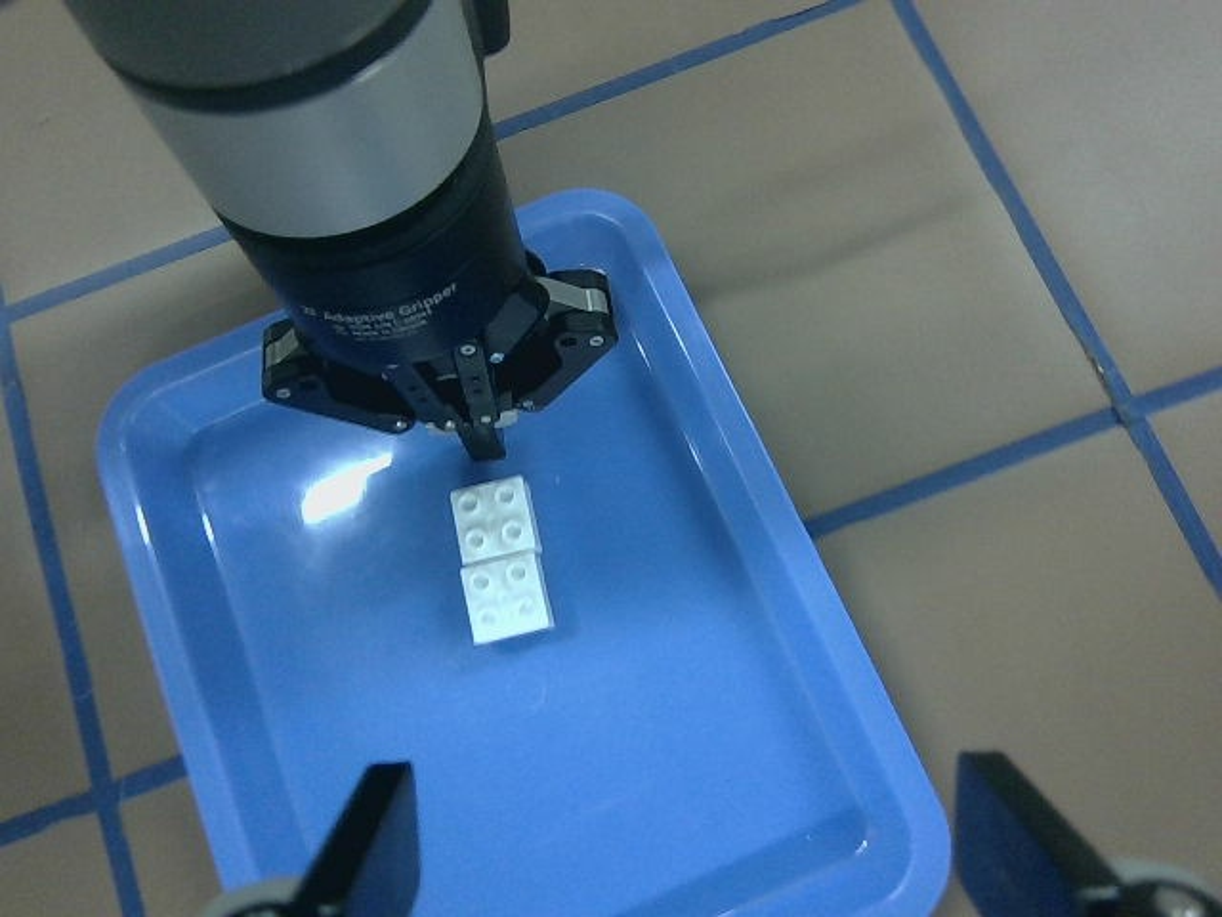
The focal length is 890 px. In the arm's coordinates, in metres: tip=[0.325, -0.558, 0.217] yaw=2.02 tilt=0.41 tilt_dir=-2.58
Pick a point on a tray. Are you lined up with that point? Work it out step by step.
Tray: pixel (694, 749)
Spot straight below the gripper: (675, 748)
Gap right in the picture ≈ 0.007 m
Gap up in the picture ≈ -0.001 m
Picture right, in the arm's axes = (cos(yaw), sin(yaw)) = (cos(2.02), sin(2.02)) = (-0.434, 0.901)
Picture up, in the arm's axes = (-sin(yaw), cos(yaw)) = (-0.901, -0.434)
Move = gap right · picture right + gap up · picture up = 0.007 · (-0.434, 0.901) + (-0.001) · (-0.901, -0.434) = (-0.002, 0.007) m
Target = tip + move = (0.325, -0.558) + (-0.002, 0.007) = (0.323, -0.551) m
Distance to move = √((-0.002)² + 0.007²) = 0.007 m
Lined up (within 0.02 m)? 0.007 < 0.02, so yes
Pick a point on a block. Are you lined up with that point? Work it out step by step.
Block: pixel (503, 587)
Spot straight below the gripper: (675, 748)
Gap right in the picture ≈ -0.071 m
Gap up in the picture ≈ 0.065 m
Picture right, in the arm's axes = (cos(yaw), sin(yaw)) = (cos(2.02), sin(2.02)) = (-0.434, 0.901)
Picture up, in the arm's axes = (-sin(yaw), cos(yaw)) = (-0.901, -0.434)
Move = gap right · picture right + gap up · picture up = -0.071 · (-0.434, 0.901) + 0.065 · (-0.901, -0.434) = (-0.028, -0.092) m
Target = tip + move = (0.325, -0.558) + (-0.028, -0.092) = (0.297, -0.650) m
Distance to move = √((-0.028)² + (-0.092)²) = 0.096 m
Lined up (within 0.02 m)? 0.096 ≥ 0.02, so no
